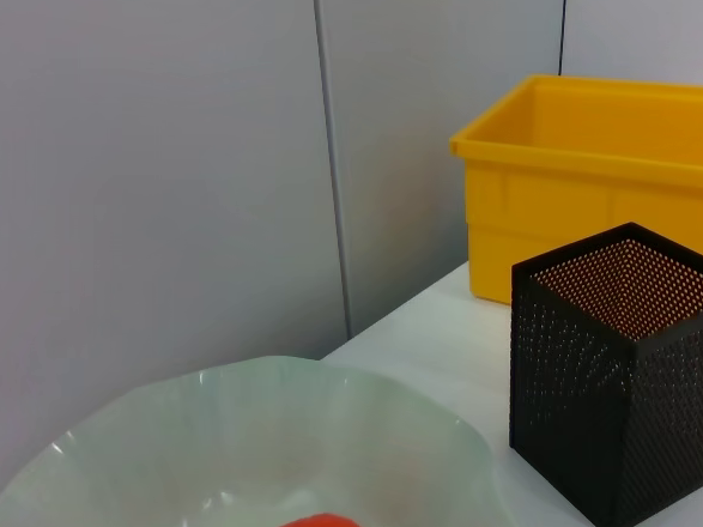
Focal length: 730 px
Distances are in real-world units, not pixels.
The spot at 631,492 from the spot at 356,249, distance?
253 mm or so.
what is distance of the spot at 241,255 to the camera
It's roughly 426 mm from the lens.
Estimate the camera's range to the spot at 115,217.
Close to 352 mm.
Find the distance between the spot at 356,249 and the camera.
It's about 512 mm away.
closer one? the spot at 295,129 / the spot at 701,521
That's the spot at 701,521.
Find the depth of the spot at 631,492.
Roughly 315 mm from the viewpoint.
